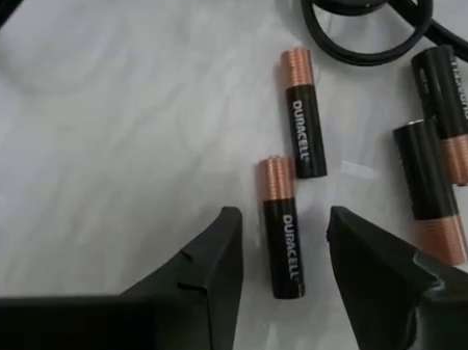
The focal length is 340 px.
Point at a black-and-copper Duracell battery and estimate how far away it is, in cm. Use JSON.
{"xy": [434, 62], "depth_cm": 11.6}
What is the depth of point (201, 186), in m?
0.109
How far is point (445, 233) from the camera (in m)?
0.111
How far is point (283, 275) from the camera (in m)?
0.105
